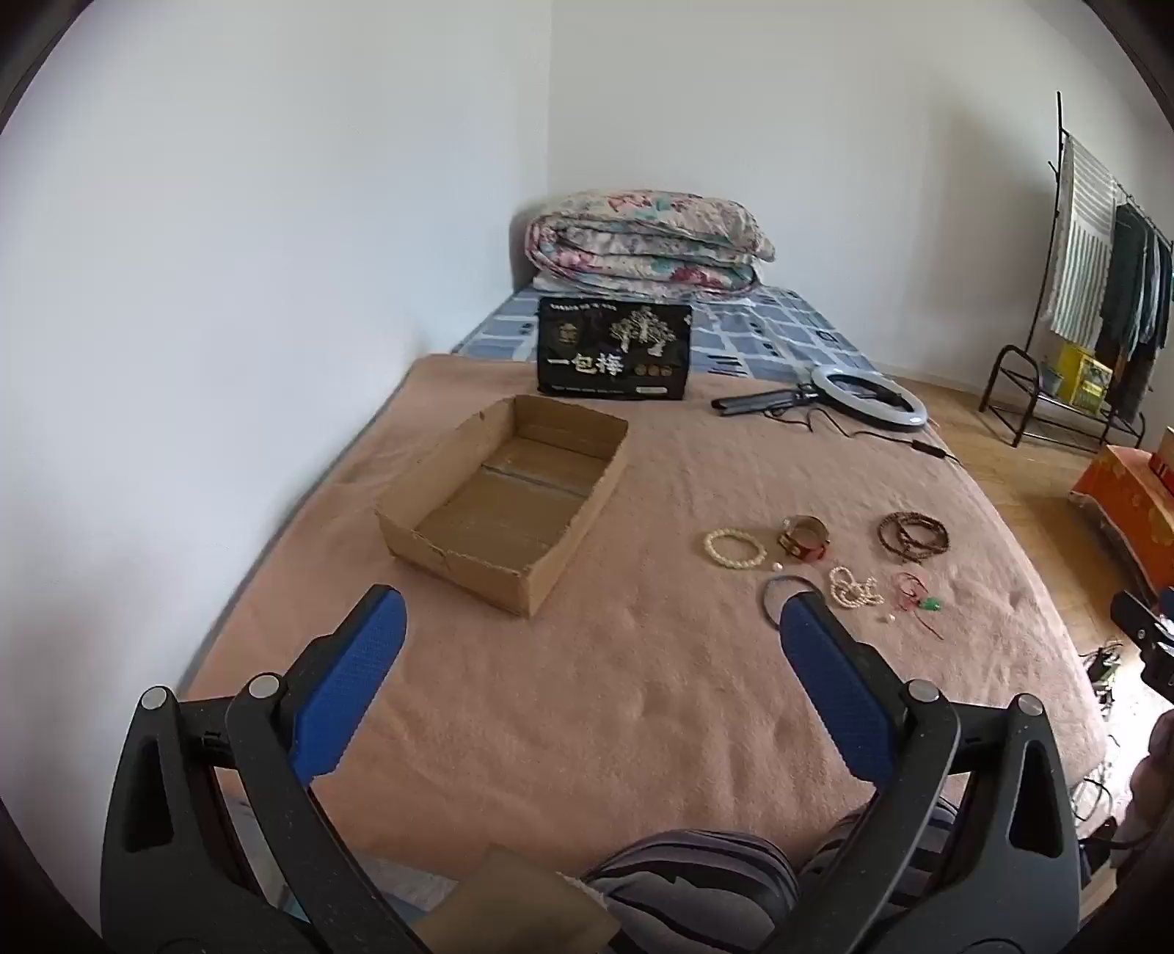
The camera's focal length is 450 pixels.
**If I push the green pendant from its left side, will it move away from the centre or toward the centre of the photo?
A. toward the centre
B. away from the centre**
B

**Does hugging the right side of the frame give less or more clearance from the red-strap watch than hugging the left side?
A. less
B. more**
A

